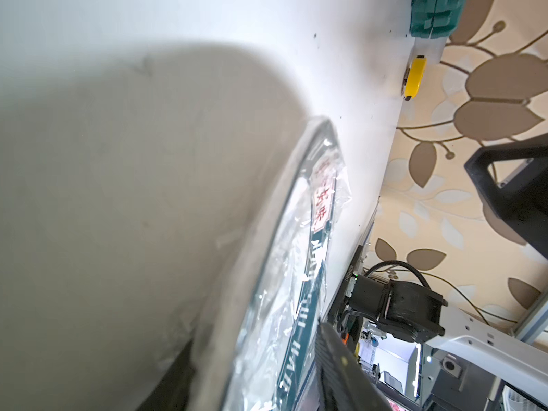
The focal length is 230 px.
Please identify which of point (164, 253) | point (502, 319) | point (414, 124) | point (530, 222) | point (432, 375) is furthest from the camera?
point (502, 319)

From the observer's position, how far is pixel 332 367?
0.073 m

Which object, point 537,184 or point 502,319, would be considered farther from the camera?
point 502,319

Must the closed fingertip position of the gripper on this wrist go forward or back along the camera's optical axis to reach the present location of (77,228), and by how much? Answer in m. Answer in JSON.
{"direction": "back", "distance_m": 0.051}

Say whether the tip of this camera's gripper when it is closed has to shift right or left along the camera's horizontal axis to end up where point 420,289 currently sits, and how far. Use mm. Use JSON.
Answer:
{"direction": "right", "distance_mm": 256}

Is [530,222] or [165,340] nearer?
[165,340]

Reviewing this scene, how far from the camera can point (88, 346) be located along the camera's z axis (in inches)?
2.10

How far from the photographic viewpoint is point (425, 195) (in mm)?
624

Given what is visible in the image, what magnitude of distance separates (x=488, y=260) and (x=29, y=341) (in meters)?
0.825

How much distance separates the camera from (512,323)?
0.637m

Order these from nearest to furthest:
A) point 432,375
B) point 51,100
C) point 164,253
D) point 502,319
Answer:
point 51,100
point 164,253
point 432,375
point 502,319

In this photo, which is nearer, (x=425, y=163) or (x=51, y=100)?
(x=51, y=100)

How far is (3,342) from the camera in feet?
0.129

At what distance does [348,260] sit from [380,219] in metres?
0.343

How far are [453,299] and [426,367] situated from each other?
1.271ft

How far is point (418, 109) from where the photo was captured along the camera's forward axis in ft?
1.819

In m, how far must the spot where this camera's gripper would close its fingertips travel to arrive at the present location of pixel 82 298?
0.068

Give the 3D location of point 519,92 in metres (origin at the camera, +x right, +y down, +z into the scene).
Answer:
(0.474, -0.204, 0.465)

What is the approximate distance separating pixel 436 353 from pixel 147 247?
50.1 cm

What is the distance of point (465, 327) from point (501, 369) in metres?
0.057

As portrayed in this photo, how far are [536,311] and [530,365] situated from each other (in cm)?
35.8

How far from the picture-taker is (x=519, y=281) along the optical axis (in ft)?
1.935

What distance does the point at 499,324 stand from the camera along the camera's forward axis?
0.654m

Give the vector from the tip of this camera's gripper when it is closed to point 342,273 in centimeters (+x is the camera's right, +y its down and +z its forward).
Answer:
(12.5, 6.3, 32.0)

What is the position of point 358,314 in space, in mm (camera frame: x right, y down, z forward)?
(155, 190, 433)

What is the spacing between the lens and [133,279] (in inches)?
2.32

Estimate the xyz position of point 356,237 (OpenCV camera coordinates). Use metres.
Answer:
(0.158, 0.058, 0.450)
